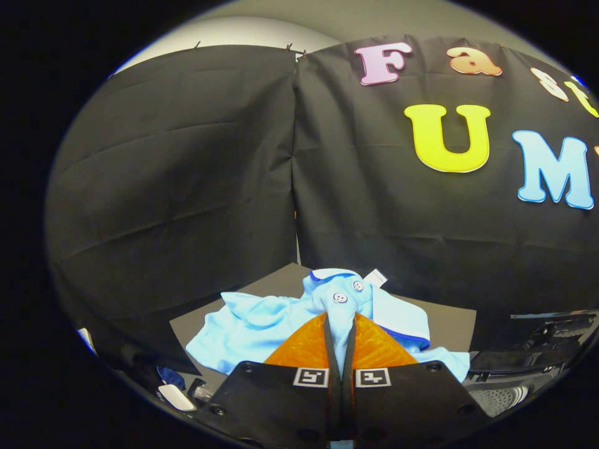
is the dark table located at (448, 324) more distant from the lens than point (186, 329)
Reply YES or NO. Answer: NO
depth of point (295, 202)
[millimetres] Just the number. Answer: 836
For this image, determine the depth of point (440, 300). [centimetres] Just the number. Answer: 65
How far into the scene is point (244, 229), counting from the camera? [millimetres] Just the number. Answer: 743
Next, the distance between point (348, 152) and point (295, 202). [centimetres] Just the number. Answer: 31
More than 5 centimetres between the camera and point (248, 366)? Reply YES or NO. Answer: YES
